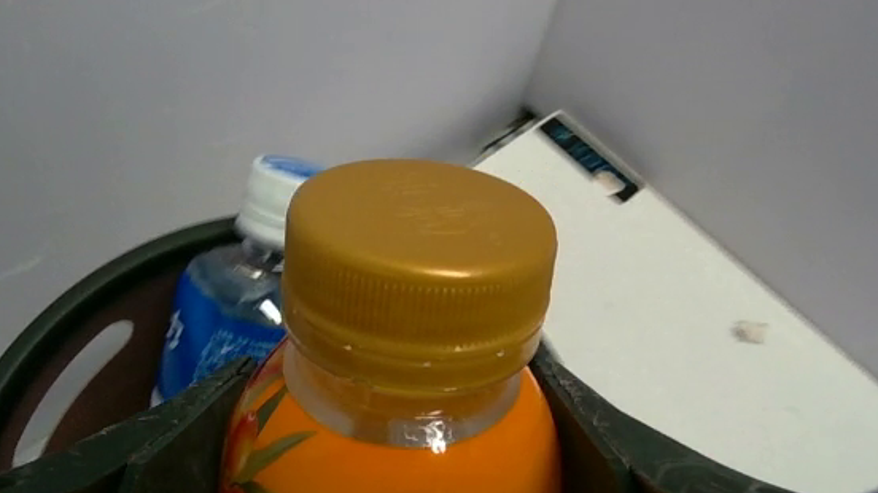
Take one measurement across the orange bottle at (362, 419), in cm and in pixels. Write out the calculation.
Physical size ~ 5.6 cm
Endpoints: (234, 419), (551, 419)
Apparent size = 551 - 234 = 317 px
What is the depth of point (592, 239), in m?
0.547
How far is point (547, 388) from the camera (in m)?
0.124
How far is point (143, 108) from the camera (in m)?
0.304
